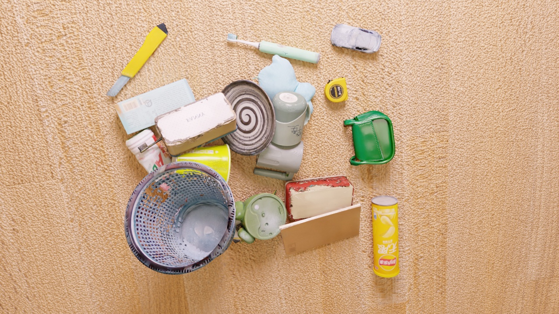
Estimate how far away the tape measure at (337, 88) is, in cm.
98.5
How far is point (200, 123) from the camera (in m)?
0.865
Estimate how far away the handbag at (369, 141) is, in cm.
101.1
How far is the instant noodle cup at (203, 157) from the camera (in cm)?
94.1
